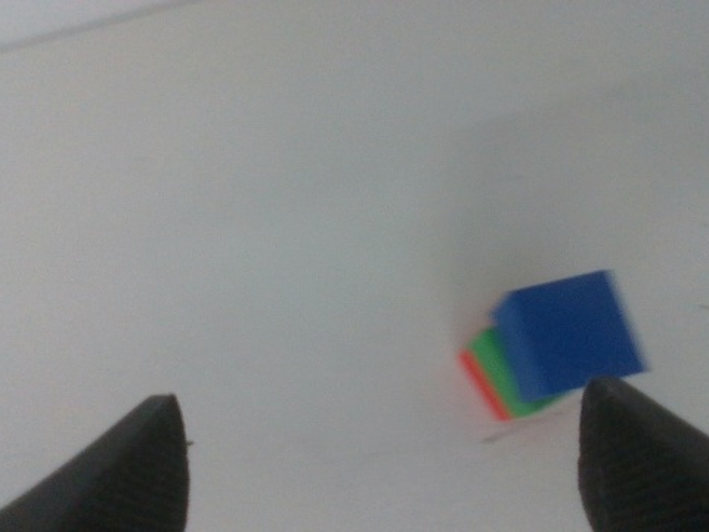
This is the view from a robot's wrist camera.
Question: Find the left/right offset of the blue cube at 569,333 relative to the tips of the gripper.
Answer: right 9.2 centimetres

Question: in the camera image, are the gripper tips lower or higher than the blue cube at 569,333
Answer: lower

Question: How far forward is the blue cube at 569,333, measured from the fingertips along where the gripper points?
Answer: 18.5 centimetres

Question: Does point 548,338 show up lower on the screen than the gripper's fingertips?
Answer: no

